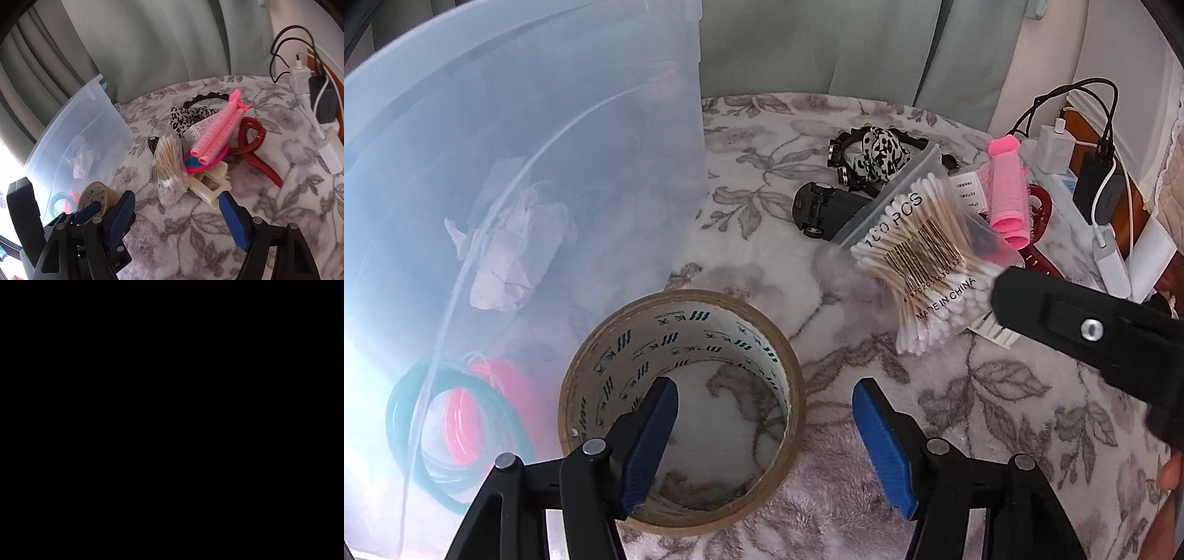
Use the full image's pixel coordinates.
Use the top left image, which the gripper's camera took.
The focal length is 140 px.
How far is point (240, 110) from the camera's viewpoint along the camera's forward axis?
0.15 meters

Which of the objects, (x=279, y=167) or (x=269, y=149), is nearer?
(x=279, y=167)

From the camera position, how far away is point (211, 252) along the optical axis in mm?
112

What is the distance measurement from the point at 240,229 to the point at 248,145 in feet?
0.39

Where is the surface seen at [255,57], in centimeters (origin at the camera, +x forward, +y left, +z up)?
(25.0, -19.9, 20.8)

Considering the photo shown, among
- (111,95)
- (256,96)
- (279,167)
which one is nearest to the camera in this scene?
(279,167)

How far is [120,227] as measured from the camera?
73 millimetres

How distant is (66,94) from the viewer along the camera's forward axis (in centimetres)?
39.1

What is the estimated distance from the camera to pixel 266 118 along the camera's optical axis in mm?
199

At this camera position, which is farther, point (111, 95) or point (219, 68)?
point (111, 95)

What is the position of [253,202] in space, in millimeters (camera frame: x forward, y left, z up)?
(130, -96, -71)

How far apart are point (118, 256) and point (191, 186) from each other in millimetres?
110

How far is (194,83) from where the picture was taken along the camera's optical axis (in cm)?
35.0

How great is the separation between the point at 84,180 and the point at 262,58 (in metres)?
0.47

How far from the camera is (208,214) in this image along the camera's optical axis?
0.14m

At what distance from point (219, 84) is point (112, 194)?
0.33 metres

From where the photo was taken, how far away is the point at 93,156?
21.9 cm
